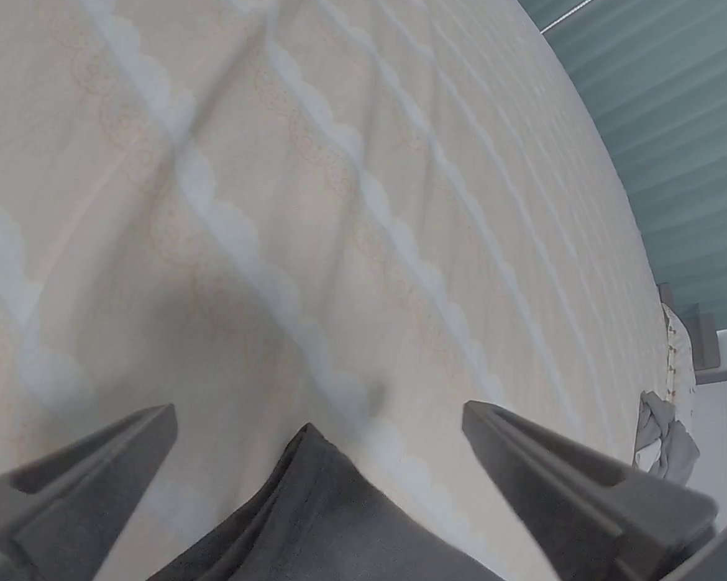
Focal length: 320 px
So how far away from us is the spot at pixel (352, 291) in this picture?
roughly 0.143 meters
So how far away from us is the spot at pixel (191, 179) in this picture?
roughly 0.103 meters
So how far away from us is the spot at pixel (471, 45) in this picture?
roughly 0.310 meters
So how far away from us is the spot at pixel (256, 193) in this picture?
roughly 0.120 meters
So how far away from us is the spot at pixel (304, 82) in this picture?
roughly 0.144 meters
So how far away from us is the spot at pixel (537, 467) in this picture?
roughly 0.070 meters
